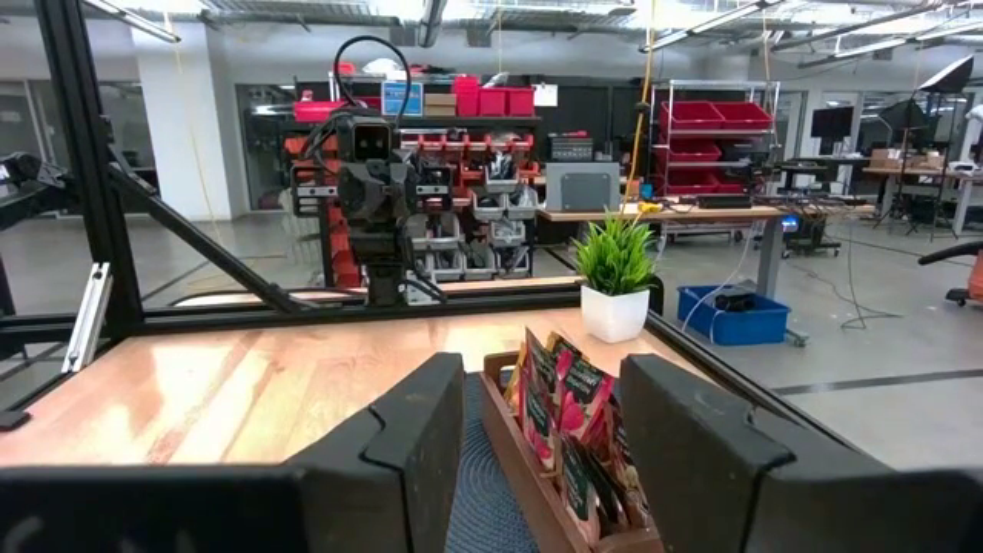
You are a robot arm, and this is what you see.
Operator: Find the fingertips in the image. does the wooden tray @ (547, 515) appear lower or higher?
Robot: lower
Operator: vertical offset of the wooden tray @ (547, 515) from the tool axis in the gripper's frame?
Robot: 18.1 cm down
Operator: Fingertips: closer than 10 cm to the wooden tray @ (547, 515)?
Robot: no
